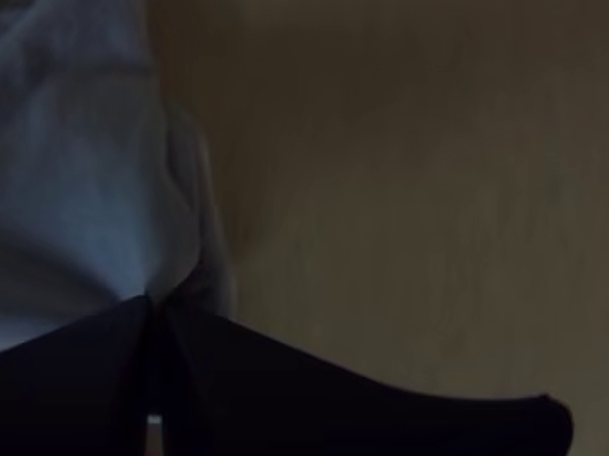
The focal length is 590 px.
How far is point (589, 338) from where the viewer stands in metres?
0.25

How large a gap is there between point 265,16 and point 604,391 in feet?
0.76

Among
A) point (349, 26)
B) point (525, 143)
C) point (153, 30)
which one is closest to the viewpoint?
point (153, 30)

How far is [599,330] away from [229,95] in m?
0.20

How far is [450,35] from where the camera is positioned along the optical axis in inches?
8.97

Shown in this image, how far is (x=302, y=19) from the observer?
21.0 centimetres

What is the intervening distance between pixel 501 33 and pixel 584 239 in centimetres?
9.7

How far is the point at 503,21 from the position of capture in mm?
236

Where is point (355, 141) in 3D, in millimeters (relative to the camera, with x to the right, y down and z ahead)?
(19, -31, 215)

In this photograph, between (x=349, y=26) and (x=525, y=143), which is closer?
(x=349, y=26)

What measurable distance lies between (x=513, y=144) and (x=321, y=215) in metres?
0.09

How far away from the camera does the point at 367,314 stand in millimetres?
217

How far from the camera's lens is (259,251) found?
20.5cm

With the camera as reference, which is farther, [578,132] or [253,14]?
[578,132]

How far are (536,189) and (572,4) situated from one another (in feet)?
0.31

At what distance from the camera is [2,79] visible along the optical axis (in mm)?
152

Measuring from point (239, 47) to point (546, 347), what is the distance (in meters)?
0.18

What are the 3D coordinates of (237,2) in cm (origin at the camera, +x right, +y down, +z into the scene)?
(-2.2, -8.2, 20.2)

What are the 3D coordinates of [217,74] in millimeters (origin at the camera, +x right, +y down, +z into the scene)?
(-30, -54, 200)

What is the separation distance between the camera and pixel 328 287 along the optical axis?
0.21 m

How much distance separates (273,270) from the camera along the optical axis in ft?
0.68

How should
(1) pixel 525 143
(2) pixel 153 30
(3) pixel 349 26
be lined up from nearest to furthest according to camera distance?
1. (2) pixel 153 30
2. (3) pixel 349 26
3. (1) pixel 525 143
